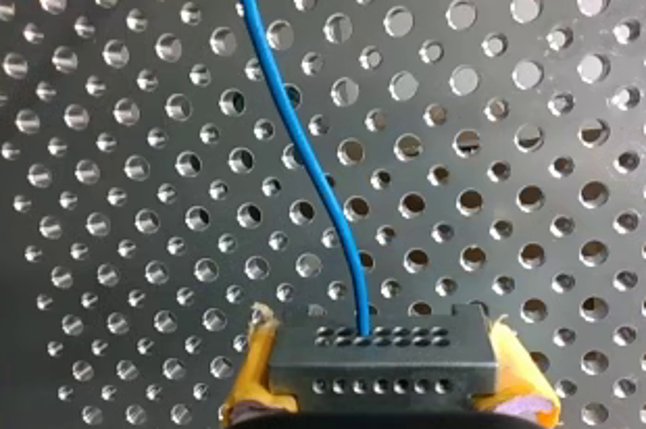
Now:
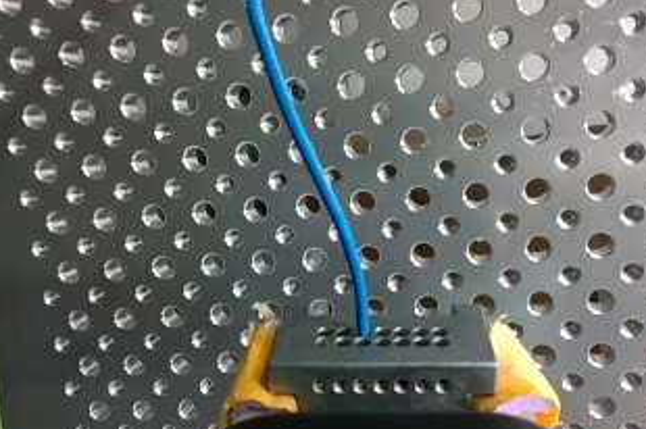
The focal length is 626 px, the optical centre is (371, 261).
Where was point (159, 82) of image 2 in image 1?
[153, 88]
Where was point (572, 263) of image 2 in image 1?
[565, 270]
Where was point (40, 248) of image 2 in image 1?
[34, 253]
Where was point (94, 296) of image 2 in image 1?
[88, 301]
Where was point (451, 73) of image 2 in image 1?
[445, 81]
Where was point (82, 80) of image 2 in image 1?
[75, 85]
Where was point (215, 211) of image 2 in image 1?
[209, 217]
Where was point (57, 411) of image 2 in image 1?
[50, 416]
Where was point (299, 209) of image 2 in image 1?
[292, 215]
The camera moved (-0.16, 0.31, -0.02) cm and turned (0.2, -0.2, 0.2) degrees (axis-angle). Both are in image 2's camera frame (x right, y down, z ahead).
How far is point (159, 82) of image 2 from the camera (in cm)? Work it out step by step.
In image 1: (153, 88)
Lens distortion: small
Corrected for the turn = (153, 88) rotated by (-0.2, 0.2, -0.2) degrees = (155, 91)
Parallax in y = 91 - 82 = 9 px, too small to triangulate
Depth ≈ 22.3 cm
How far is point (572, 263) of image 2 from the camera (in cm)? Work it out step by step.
In image 1: (565, 270)
Lens distortion: small
Corrected for the turn = (565, 270) rotated by (-0.2, 0.2, -0.2) degrees = (567, 272)
Parallax in y = 272 - 263 = 9 px, too small to triangulate
Depth ≈ 21.7 cm
